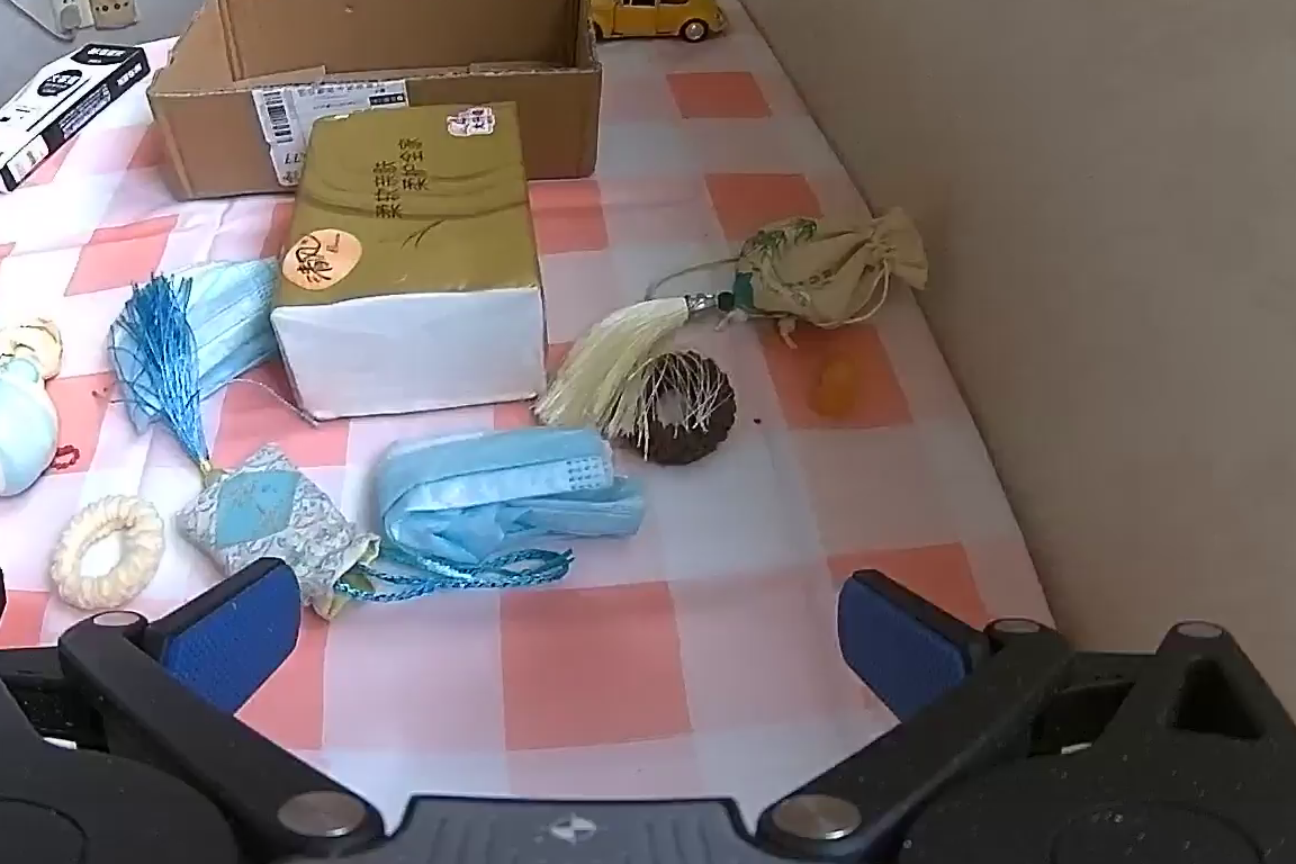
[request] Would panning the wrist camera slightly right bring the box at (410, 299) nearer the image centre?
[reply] No.
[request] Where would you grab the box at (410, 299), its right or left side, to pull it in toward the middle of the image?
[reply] Right.
